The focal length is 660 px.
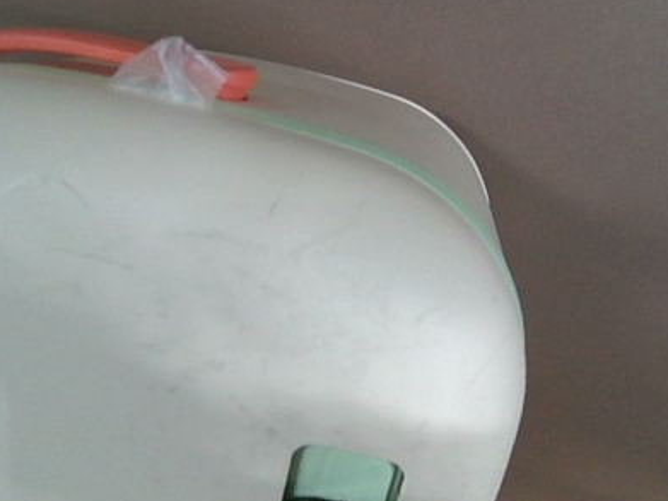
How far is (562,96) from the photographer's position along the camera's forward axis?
0.283m

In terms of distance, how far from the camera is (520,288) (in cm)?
31.4

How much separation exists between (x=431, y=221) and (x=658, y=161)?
19.2 cm

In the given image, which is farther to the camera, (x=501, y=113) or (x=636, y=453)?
(x=636, y=453)

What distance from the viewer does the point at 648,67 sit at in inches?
10.76

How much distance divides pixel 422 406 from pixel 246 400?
1.50 inches

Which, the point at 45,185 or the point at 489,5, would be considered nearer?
the point at 45,185

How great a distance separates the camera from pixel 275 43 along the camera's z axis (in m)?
0.297

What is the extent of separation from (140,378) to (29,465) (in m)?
0.043

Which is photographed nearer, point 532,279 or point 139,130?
point 139,130

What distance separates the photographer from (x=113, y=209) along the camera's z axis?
0.449ft

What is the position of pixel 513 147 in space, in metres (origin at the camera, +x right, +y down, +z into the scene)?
(0.080, -0.045, 0.294)

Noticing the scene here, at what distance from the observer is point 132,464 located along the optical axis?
0.154 metres

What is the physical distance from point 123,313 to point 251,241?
33 millimetres

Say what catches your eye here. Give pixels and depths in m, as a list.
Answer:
- pale green button (344, 489): 0.146 m

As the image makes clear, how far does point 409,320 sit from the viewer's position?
135 millimetres

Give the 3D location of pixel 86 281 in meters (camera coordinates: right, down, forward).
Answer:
(-0.052, 0.007, 0.140)

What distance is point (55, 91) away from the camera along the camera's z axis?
148mm
